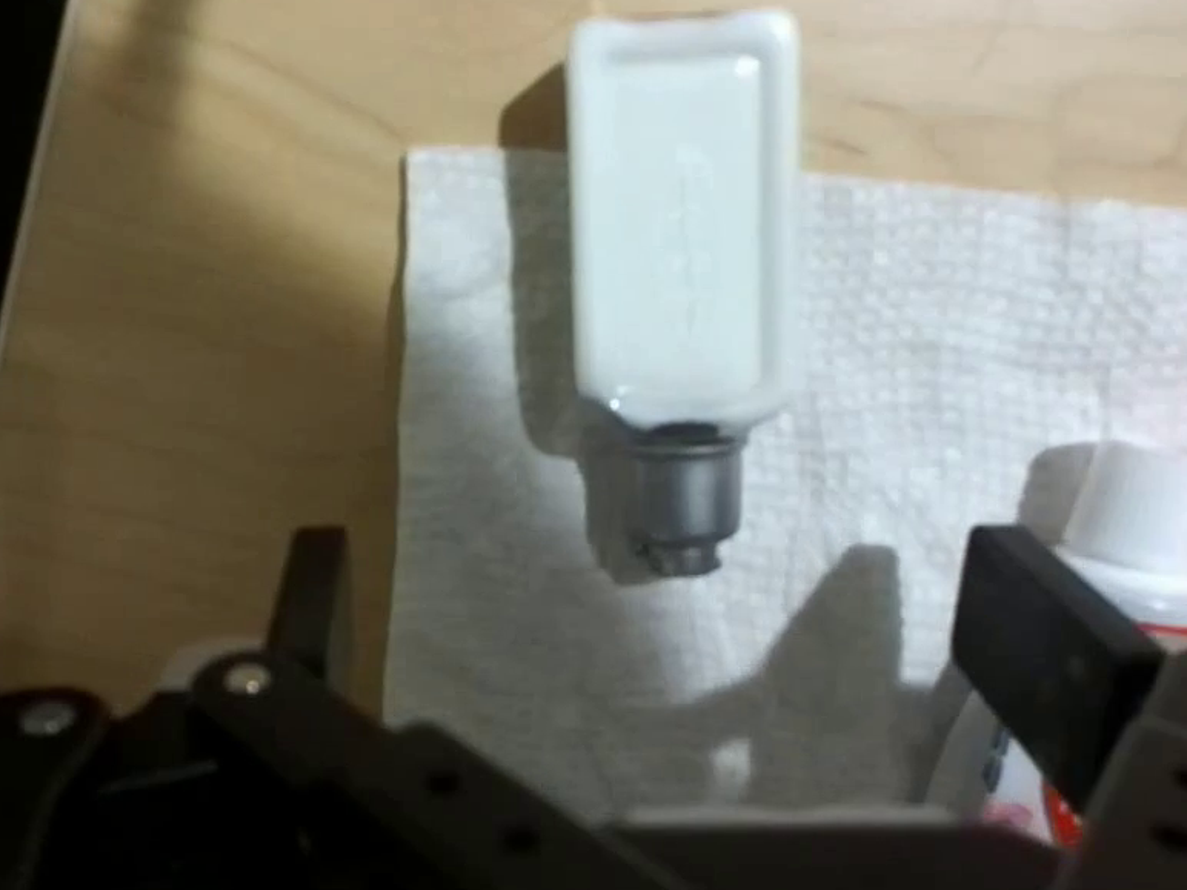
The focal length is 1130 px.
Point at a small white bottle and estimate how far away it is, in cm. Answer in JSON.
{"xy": [684, 222], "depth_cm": 15.5}
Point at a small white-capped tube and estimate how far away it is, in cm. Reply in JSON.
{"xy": [1144, 521], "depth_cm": 16.3}
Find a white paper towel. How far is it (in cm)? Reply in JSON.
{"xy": [998, 305], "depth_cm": 17.4}
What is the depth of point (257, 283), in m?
0.18
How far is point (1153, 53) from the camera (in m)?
0.17
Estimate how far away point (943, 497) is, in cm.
18.1
